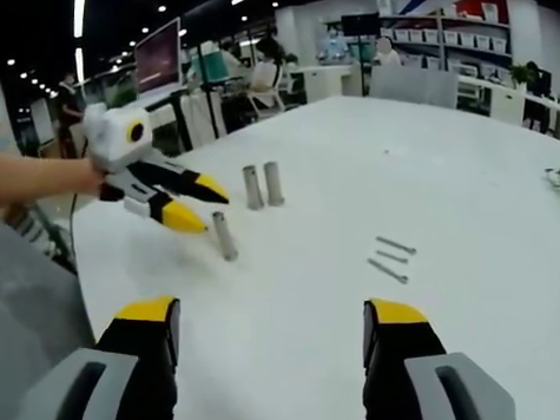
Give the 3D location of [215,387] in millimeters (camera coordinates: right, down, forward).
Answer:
(-50, 147, 162)

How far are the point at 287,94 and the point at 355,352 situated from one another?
394.1cm

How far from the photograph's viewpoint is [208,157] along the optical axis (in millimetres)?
602

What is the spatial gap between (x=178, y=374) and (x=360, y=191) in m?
0.343

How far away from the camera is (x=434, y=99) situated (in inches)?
32.80

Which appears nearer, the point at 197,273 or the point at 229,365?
the point at 229,365

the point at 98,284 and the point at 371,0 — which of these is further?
the point at 371,0

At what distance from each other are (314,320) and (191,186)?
20.1 cm

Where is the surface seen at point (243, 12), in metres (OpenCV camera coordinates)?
(-0.800, -4.722, 4.577)

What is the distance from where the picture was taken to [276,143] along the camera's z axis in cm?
61.5

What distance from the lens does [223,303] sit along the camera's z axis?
239mm

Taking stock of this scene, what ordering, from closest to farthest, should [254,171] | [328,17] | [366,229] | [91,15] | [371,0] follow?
[366,229] < [254,171] < [91,15] < [371,0] < [328,17]

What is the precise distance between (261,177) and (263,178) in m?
0.010

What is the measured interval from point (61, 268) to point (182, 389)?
281 mm

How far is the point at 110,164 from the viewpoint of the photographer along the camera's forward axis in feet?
0.750

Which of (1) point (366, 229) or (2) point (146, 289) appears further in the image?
(1) point (366, 229)

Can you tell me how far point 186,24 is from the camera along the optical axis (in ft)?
5.040

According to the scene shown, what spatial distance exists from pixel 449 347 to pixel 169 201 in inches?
12.16

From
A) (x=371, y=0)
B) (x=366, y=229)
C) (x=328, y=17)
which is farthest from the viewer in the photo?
(x=328, y=17)

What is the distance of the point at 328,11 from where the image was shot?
428.3cm

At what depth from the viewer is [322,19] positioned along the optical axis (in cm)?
446.3

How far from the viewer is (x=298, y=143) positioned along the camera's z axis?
0.598 metres

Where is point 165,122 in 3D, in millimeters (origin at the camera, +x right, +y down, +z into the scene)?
(-980, -749, 1895)
